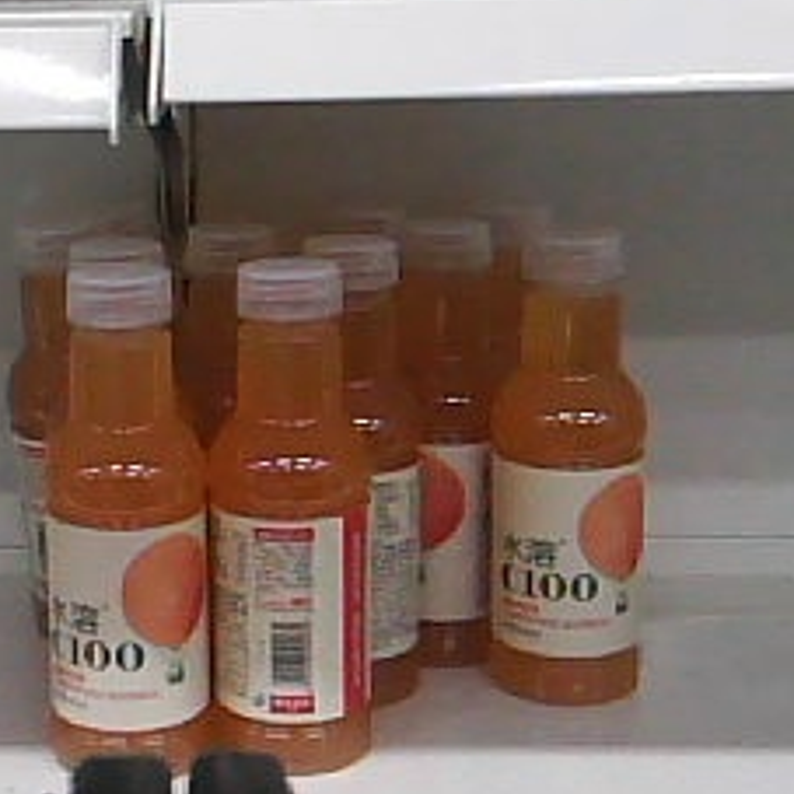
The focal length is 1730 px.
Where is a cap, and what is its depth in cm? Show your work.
Pixel: (278, 292)
Edge pixels: (239, 288), (341, 288)
Apparent size = 341 − 239 = 102 px
True size ≈ 3.8 cm
Distance = focal length × true size / apparent size = 1730 × 3.8 / 102 = 64.5 cm
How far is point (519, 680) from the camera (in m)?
0.735
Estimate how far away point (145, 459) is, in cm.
64.4
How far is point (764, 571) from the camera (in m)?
0.874
